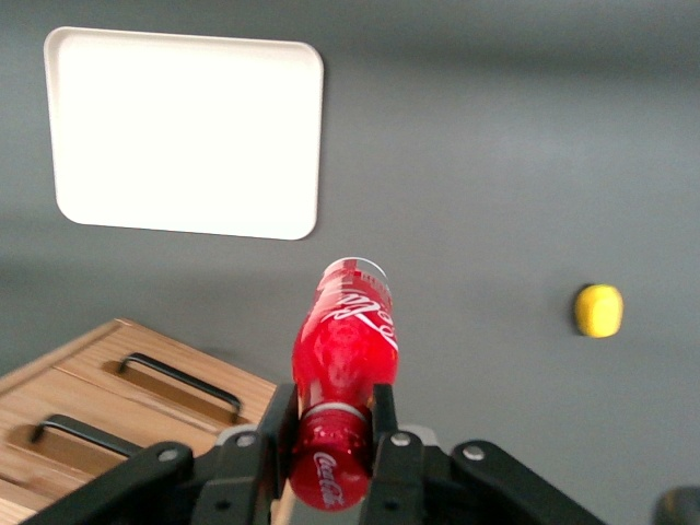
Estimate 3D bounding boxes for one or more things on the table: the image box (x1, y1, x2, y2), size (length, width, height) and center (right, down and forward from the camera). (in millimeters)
yellow foam object: [574, 284, 623, 338], [75, 55, 41], [362, 68, 609] mm

